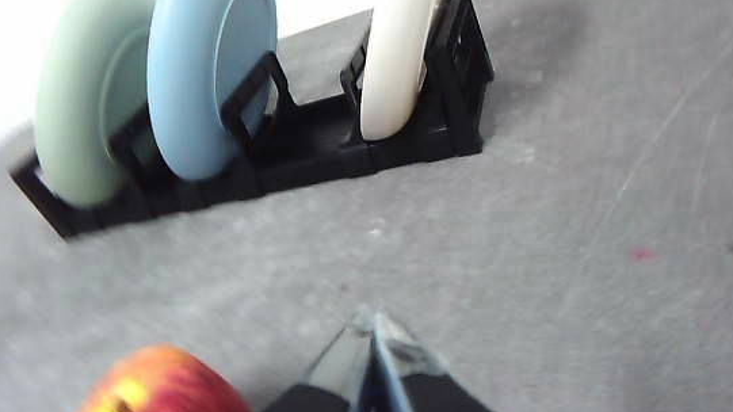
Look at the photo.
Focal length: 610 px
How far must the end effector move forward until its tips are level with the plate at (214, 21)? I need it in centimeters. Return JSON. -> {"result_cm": 30.5}
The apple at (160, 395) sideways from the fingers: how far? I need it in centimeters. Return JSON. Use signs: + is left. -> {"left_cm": 8.4}
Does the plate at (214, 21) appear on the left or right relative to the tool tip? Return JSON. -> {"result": "left"}
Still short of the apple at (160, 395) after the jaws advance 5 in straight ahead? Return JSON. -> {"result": false}
